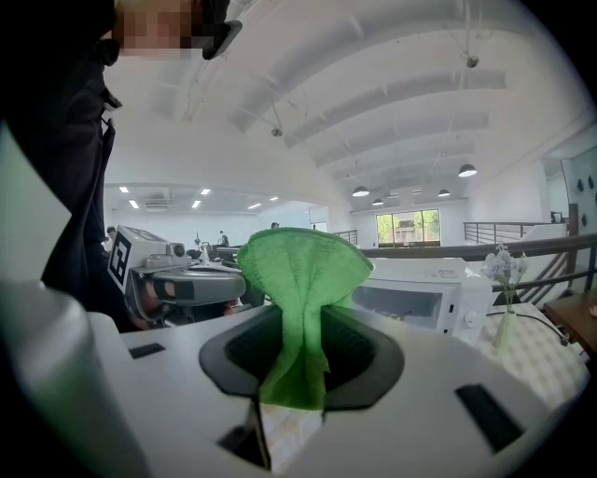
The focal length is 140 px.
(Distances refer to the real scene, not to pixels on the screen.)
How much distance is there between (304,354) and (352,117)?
3.770 metres

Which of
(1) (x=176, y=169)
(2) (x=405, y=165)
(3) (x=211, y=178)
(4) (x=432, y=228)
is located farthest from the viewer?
(4) (x=432, y=228)

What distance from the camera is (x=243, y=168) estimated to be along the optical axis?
274.3 centimetres

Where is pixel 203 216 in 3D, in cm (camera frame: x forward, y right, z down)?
(427.3, -336.6, -72.3)

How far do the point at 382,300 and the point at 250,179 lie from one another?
3198 millimetres

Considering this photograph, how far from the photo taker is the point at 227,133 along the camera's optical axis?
230.9 centimetres

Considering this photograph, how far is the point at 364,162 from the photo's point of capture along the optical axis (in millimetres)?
4240

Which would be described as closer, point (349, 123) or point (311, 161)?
point (349, 123)

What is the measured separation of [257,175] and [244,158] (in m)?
0.491

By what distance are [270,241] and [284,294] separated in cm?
3.9

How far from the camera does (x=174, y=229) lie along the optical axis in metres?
3.645

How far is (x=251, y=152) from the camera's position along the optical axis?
279.1 centimetres

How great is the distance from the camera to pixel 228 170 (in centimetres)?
250.8

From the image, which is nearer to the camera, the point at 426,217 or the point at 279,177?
the point at 279,177

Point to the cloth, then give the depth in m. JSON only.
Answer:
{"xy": [303, 275], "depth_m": 0.096}

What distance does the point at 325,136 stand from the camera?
126.27 inches

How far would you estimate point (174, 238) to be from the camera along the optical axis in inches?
143.72

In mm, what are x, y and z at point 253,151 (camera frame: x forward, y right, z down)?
(2821, -1091, -1936)
